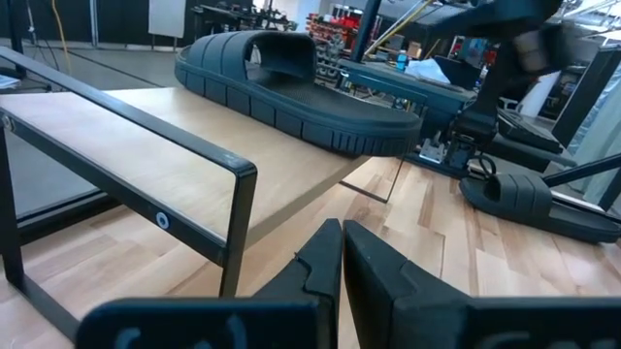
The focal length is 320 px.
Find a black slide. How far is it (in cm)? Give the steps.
Pixel: (511, 197)
Opposite edges: (535, 227), (547, 186)
Size in pixels = sqrt((547 - 535)^2 + (227 - 186)^2) = 43 px
Physical size: about 7.3 cm
Distance from the camera = focal length * physical size / size in pixels = 320 * 7.3 / 43 = 54.3 cm
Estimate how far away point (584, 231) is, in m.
0.511
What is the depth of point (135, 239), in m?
0.306
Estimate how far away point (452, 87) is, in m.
0.943
